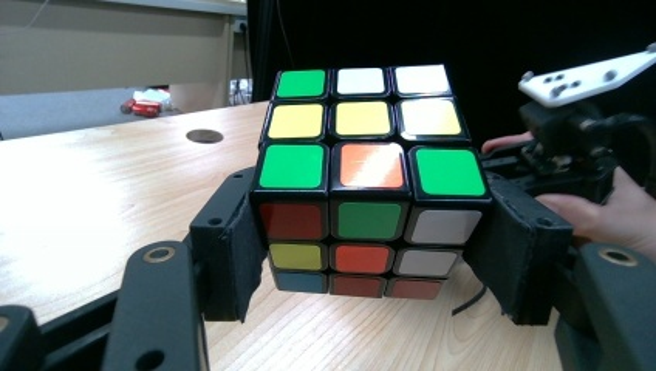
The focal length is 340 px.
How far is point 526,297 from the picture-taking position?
7.2 cm

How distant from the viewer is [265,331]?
0.735ft

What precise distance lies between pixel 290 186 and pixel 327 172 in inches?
0.40

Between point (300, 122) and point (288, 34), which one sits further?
point (288, 34)

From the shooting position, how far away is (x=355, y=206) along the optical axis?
0.271 ft

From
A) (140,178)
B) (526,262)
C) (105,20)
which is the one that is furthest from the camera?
(105,20)

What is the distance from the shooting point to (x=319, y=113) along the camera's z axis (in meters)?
0.098

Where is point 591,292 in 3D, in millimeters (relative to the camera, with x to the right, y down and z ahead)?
(45, 18, 57)

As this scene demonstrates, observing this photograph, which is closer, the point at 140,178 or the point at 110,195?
the point at 110,195

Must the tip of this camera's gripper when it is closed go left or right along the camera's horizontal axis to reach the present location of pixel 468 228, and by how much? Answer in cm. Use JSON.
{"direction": "right", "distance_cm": 2.6}

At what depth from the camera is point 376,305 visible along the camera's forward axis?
0.861 feet

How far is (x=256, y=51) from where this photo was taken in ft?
5.006

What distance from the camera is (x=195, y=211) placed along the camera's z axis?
320mm

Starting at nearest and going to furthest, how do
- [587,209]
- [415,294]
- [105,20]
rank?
1. [415,294]
2. [587,209]
3. [105,20]

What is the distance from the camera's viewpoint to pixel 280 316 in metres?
0.237

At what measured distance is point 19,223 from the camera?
0.264 m

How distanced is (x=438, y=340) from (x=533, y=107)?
17.8 centimetres

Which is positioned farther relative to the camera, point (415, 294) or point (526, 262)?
point (415, 294)

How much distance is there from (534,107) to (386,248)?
0.643ft

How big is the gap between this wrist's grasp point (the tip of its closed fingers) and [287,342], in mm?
148

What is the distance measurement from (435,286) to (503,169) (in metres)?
0.189

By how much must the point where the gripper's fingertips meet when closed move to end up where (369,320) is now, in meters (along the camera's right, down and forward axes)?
(0.021, 0.093, 0.134)

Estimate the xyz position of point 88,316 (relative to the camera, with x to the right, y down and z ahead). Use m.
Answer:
(-0.046, 0.025, 0.064)

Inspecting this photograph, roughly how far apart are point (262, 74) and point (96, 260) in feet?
4.534

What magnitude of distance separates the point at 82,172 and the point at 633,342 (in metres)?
0.413

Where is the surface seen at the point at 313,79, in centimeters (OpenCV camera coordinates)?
(-0.5, -3.5, 11.1)

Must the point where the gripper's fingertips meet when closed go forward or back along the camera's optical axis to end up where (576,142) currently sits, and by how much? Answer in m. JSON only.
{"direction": "forward", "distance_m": 0.095}
